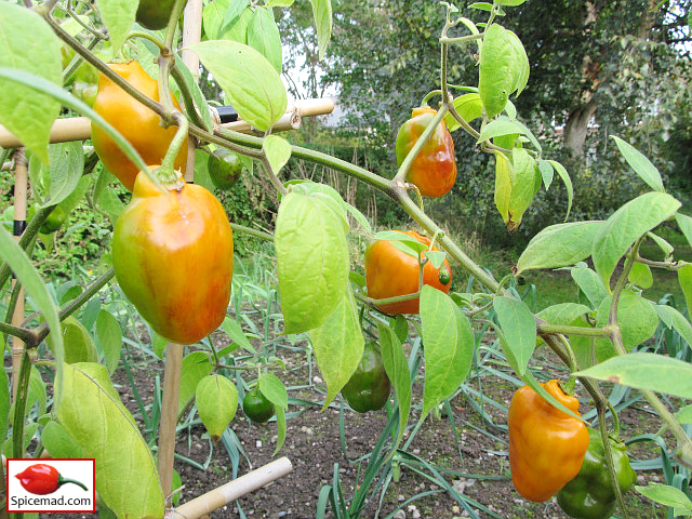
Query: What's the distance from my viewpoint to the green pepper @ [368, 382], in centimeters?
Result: 41 centimeters
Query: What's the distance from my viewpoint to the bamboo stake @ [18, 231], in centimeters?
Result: 45 centimeters
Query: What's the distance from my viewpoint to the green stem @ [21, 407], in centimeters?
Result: 33 centimeters
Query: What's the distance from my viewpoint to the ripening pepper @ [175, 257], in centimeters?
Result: 23 centimeters
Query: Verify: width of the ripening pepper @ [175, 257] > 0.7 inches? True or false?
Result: True
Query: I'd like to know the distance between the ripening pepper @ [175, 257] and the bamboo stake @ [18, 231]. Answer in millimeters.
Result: 267 millimeters
